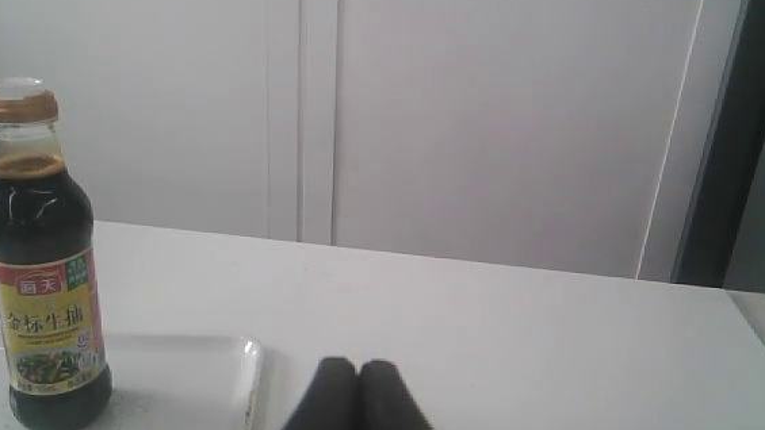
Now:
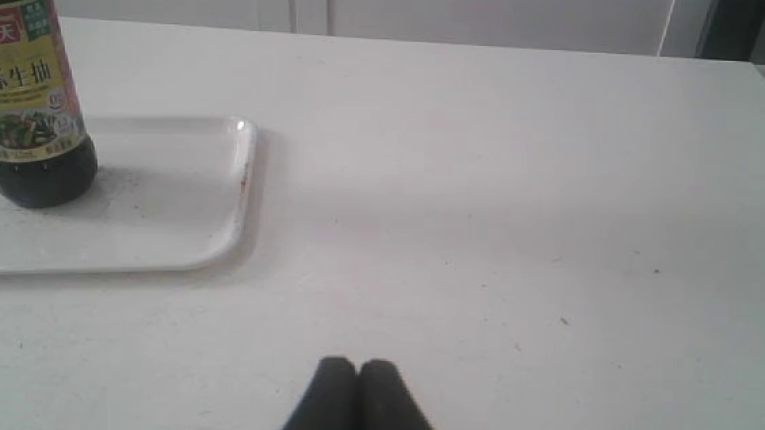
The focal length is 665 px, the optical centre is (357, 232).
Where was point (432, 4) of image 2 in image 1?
[428, 204]
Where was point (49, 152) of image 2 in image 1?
[70, 385]
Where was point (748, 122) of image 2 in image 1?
[723, 358]
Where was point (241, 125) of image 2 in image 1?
[249, 347]
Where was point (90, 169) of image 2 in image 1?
[104, 397]
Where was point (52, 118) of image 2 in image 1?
[77, 355]
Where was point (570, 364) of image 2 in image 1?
out of view
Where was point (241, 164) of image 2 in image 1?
[246, 391]
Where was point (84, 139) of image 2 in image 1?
[103, 370]
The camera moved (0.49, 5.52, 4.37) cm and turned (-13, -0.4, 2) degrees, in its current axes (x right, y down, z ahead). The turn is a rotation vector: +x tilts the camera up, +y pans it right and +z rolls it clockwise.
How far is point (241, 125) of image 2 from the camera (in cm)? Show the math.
Same point in image 1: (249, 347)
Lens distortion: small
Corrected for the turn = (249, 347) rotated by (13, 0.4, -2) degrees = (257, 198)
Shift in y = 198 - 125 = 73 px
Pixels from centre = 198 - 232 = -34 px
Depth = (focal length * move down - pixels from centre * move ahead) / shift = (665 * 5.52 - (-34) * 4.37) / 73 = (3670.8 - (-148.58)) / 73 = 3819.38 / 73 = 52.3 cm
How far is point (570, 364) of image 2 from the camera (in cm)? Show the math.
Same point in image 1: out of view, so can't triangulate
Depth ~ 33.8 cm
